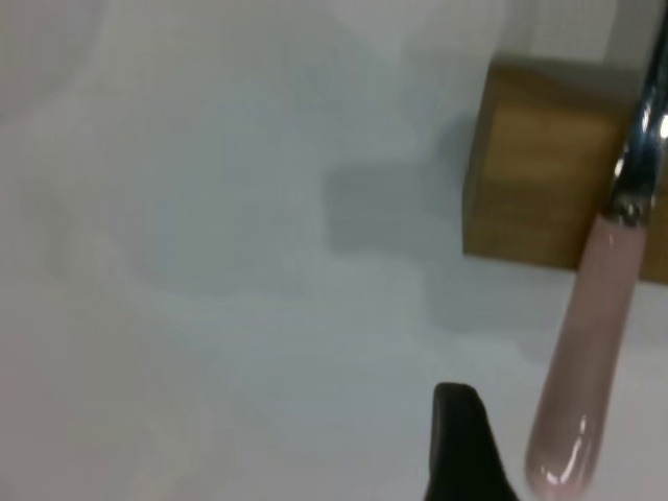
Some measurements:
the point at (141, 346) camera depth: 19.8 centimeters
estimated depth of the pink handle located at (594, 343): 12.1 centimeters
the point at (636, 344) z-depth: 17.1 centimeters
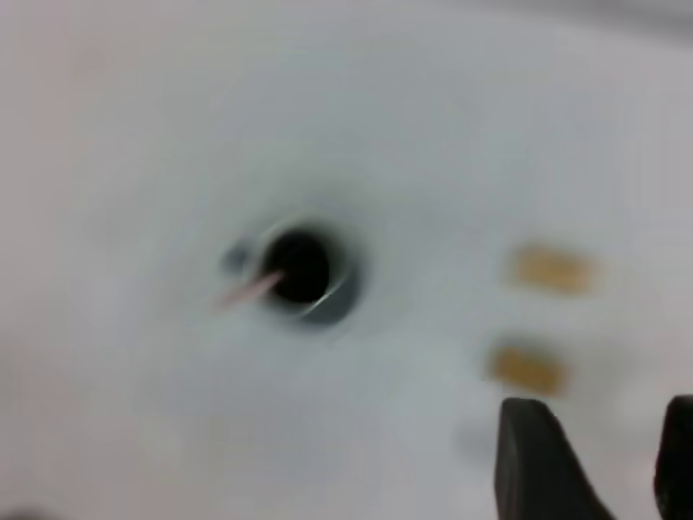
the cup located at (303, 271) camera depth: 61.0 centimeters
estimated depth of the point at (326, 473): 60.2 centimeters
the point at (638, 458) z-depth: 56.5 centimeters
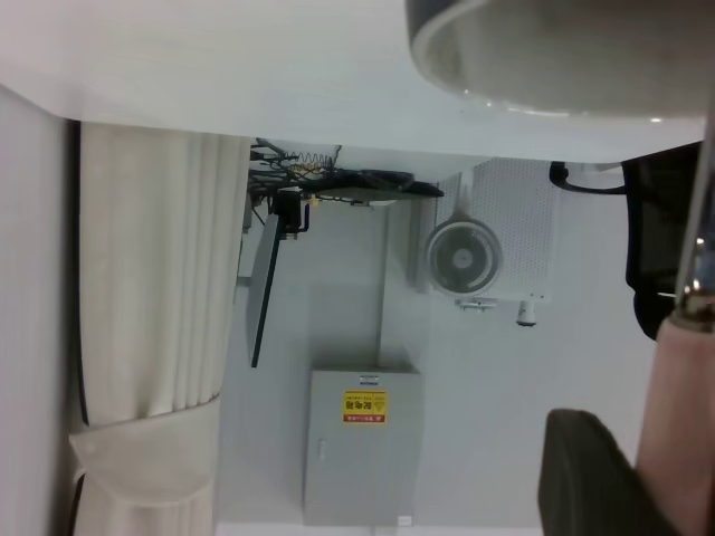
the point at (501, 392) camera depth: 269.9 centimeters
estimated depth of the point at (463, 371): 268.0 centimeters
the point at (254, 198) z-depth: 181.8 centimeters
